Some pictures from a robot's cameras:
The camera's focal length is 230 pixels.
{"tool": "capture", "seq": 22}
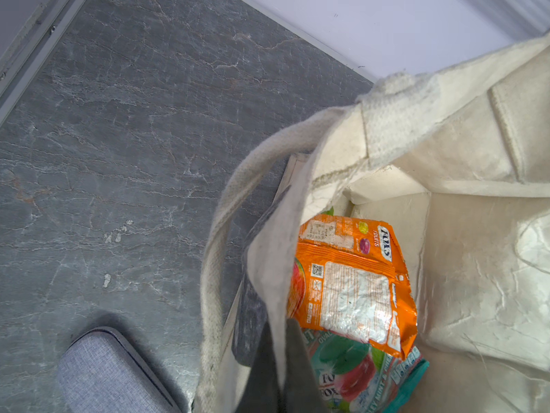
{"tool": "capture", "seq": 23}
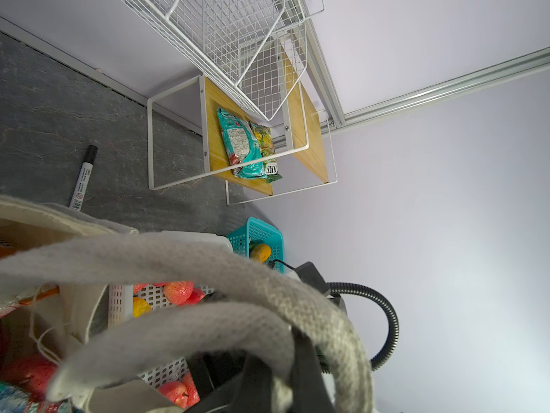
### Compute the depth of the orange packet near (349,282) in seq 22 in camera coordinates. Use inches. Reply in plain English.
The orange packet near (349,282) in seq 22 has a depth from the camera of 8.4 inches.

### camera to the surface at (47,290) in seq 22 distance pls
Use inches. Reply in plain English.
Seen from the camera, the surface at (47,290) in seq 22 lies at a depth of 10.3 inches.

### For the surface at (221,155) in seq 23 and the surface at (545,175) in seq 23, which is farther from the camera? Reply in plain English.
Of the surface at (221,155) in seq 23 and the surface at (545,175) in seq 23, the one sitting further away is the surface at (545,175) in seq 23.

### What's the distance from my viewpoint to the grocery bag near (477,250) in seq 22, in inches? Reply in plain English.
The grocery bag near (477,250) in seq 22 appears at a camera distance of 8.6 inches.

